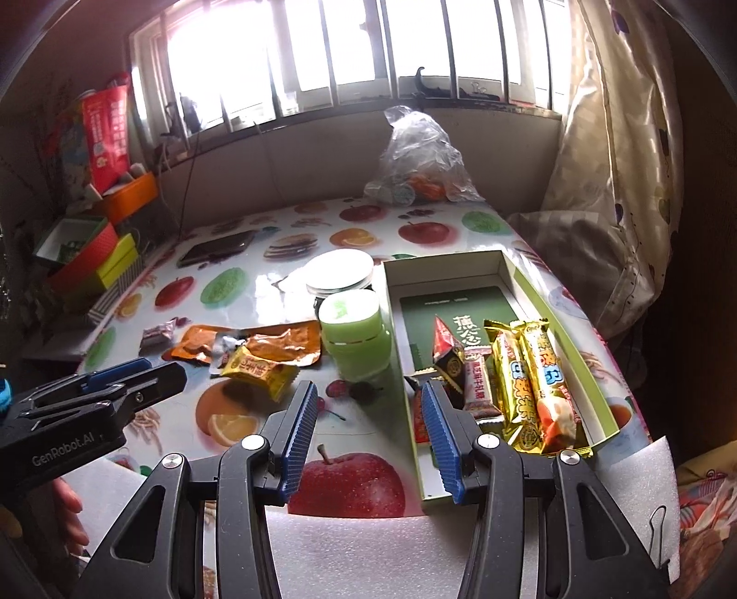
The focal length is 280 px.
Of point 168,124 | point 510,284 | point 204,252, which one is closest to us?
point 510,284

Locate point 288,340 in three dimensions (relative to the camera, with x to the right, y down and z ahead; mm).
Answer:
(-79, 27, 277)

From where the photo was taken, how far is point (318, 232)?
1.580 ft

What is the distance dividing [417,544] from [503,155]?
75.5 centimetres

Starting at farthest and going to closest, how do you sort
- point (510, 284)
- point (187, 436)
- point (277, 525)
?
point (510, 284) → point (187, 436) → point (277, 525)

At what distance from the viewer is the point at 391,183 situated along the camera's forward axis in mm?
521

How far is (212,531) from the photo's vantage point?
143 mm

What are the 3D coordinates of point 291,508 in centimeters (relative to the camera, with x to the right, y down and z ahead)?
(-5.3, 13.8, 16.1)

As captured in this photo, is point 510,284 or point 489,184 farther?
point 489,184

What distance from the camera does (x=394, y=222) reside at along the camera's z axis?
0.477 meters

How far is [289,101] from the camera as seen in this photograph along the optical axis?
0.522m

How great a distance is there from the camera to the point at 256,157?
579mm

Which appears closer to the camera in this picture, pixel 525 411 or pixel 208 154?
pixel 525 411

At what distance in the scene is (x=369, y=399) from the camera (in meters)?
0.225

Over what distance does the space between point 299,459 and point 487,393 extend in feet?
0.506

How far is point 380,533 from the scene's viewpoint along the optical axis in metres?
0.139

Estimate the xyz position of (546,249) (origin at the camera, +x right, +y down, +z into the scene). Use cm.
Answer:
(40.5, -14.4, 53.8)

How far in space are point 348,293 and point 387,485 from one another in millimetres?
152

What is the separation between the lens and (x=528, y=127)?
511 mm

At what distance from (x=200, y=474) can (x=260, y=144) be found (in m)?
0.706

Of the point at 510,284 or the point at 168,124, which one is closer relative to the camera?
the point at 510,284

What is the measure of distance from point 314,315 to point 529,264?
11.15 inches

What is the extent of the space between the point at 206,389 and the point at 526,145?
0.812 metres
